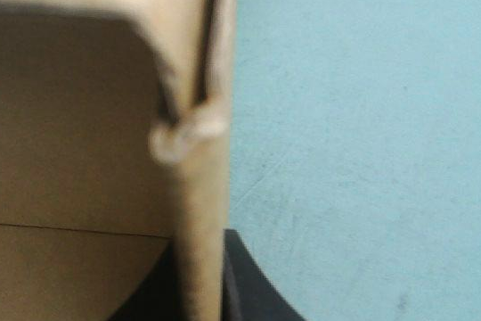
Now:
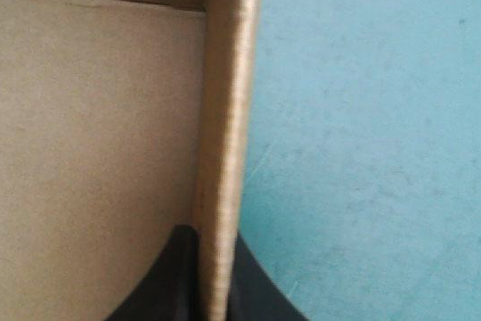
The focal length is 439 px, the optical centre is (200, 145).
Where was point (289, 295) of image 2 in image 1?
[307, 248]
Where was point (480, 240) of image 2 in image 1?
[418, 227]
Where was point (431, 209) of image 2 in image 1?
[388, 206]
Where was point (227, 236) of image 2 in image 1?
moved
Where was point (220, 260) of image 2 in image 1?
moved
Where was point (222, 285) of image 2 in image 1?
moved
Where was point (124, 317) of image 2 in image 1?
on the gripper
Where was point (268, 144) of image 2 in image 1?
[297, 160]
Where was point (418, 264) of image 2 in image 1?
[383, 237]
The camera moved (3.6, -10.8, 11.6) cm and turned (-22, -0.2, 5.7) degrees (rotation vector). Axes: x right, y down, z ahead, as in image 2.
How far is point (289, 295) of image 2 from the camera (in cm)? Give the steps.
In image 1: (307, 248)
Lens distortion: small
Corrected for the turn = (307, 248) rotated by (22, 0.2, -5.7) degrees = (309, 66)
Disparity in y = 66 - 295 = -229 px
Pixels from centre = 66 - 145 = -79 px
Depth = (focal length · move down - pixels from centre · move ahead) / disparity = (439 · (-10.8) - (-79) · 11.6) / (-229) = (-4741.2 - (-916.4)) / (-229) = -3824.8 / (-229) = 16.7 cm
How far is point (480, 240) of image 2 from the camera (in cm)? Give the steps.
In image 1: (418, 227)
Lens distortion: small
Corrected for the turn = (418, 227) rotated by (22, 0.2, -5.7) degrees = (421, 34)
Disparity in y = 34 - 240 = -206 px
Pixels from centre = 34 - 145 = -111 px
Depth = (focal length · move down - pixels from centre · move ahead) / disparity = (439 · (-10.8) - (-111) · 11.6) / (-206) = (-4741.2 - (-1287.6)) / (-206) = -3453.6 / (-206) = 16.8 cm
